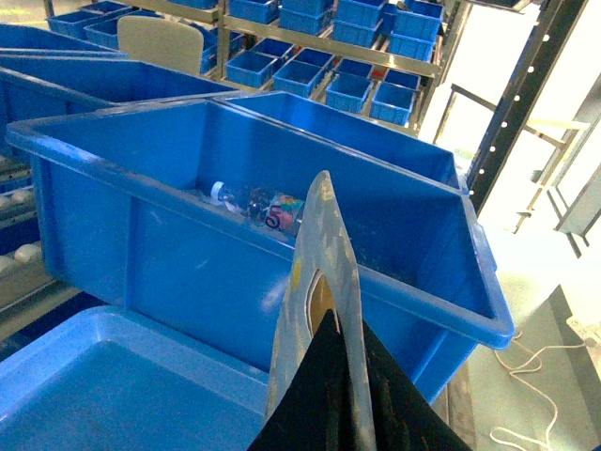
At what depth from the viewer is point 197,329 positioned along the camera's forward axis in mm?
373

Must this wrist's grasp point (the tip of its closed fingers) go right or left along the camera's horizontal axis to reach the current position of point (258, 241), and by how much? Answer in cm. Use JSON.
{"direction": "left", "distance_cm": 4.6}

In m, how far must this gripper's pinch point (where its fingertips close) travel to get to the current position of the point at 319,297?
0.012

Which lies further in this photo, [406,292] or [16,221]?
[16,221]

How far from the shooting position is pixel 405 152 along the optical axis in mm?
863

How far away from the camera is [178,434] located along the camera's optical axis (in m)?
0.321

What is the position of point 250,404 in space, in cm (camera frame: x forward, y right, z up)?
(35.4, -5.3, -16.3)

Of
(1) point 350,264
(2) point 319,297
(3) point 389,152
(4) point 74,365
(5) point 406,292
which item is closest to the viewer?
(1) point 350,264

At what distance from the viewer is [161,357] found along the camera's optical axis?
0.376 meters

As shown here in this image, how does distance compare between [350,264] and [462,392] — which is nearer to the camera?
[350,264]

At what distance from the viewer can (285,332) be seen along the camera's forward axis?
0.157 meters

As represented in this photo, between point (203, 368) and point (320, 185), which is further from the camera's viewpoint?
point (203, 368)

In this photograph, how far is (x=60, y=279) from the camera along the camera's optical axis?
412mm

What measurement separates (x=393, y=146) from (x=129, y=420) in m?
0.740

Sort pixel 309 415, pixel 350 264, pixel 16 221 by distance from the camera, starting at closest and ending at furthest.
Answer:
pixel 309 415, pixel 350 264, pixel 16 221

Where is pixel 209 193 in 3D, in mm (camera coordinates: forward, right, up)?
(681, -174, 71)

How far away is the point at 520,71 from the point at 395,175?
0.974ft

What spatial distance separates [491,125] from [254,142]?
1.484ft

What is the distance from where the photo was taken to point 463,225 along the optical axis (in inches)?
19.19

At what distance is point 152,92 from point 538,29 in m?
0.779

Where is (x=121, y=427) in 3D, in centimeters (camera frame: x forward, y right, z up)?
(32.4, -16.0, -16.9)

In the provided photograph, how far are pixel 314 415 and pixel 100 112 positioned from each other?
46.8 centimetres

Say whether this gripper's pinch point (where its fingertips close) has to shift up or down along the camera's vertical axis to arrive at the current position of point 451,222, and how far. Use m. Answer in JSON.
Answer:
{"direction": "up", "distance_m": 0.038}

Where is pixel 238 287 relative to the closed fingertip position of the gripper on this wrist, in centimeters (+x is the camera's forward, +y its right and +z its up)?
(23.2, -6.9, -2.5)

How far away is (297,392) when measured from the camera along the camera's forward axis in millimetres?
68

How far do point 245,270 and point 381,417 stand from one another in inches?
10.46

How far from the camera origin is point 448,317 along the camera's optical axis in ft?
0.915
